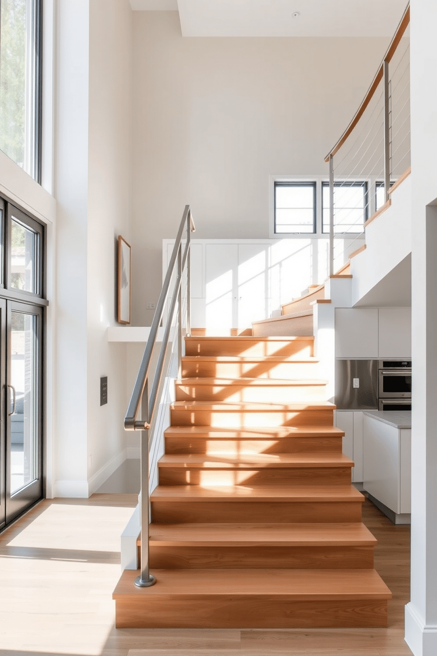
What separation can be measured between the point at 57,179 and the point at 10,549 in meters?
3.02

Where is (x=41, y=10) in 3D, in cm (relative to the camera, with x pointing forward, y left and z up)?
(454, 156, 279)

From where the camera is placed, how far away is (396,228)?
3.14 meters

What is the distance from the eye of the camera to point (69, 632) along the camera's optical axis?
91.9 inches

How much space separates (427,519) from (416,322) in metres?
0.85

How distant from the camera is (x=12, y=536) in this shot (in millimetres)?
3523

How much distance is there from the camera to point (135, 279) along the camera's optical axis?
6.84 m

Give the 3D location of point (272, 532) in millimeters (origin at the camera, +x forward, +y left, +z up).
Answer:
(2705, -286, -1074)

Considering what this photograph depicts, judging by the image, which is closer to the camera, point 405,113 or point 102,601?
point 102,601

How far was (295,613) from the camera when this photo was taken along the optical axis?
2.36 m

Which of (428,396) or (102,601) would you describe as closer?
(428,396)

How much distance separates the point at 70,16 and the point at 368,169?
4.08 m

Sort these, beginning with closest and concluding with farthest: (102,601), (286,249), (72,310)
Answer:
(102,601) < (72,310) < (286,249)

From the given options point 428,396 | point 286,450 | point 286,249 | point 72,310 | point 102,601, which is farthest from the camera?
point 286,249

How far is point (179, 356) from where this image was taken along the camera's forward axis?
3916 millimetres

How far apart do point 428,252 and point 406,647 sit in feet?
5.55

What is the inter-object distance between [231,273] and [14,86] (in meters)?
3.23

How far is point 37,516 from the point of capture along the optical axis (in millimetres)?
3922

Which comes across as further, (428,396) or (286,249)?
(286,249)

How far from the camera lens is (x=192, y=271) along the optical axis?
6410 millimetres

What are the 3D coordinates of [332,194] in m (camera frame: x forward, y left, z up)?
(4.22, -0.93, 1.09)

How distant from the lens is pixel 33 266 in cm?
432

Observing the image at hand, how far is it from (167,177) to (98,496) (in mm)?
4280
